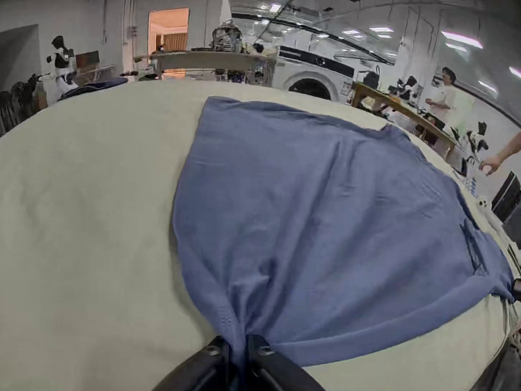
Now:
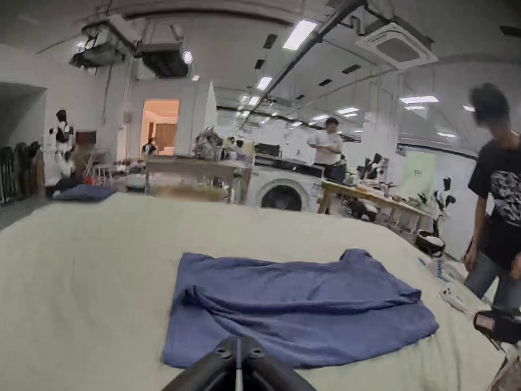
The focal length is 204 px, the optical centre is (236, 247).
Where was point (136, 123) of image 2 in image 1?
[141, 36]
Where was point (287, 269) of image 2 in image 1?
[326, 121]
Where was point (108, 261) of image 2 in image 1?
[121, 111]
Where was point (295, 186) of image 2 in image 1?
[323, 82]
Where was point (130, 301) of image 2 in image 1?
[146, 127]
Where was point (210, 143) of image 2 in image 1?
[229, 36]
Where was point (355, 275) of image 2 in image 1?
[394, 147]
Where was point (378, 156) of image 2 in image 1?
[412, 79]
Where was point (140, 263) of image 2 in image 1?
[159, 107]
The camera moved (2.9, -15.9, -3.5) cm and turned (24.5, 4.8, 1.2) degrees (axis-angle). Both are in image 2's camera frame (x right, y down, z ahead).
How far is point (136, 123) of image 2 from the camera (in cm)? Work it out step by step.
In image 1: (141, 36)
Lens distortion: too large to triangulate
Depth by eye ≈ 498.8 cm
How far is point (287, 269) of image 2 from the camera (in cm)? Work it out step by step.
In image 1: (326, 121)
Lens distortion: too large to triangulate
Depth by eye ≈ 51.1 cm
